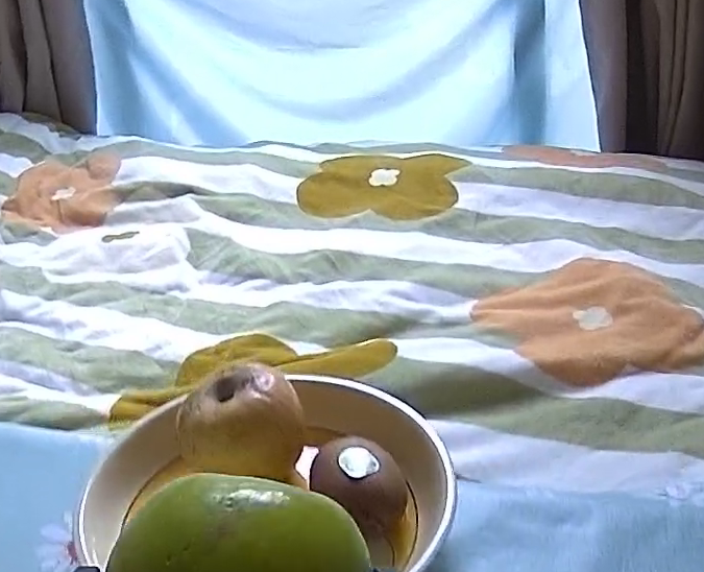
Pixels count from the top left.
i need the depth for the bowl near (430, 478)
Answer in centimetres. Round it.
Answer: 41
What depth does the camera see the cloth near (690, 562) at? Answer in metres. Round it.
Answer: 0.37
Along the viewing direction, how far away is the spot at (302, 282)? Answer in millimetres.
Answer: 1046
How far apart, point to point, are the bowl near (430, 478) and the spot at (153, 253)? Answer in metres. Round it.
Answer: 0.82
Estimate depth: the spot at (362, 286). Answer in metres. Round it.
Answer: 1.02
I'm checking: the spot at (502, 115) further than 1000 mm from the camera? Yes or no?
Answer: Yes.
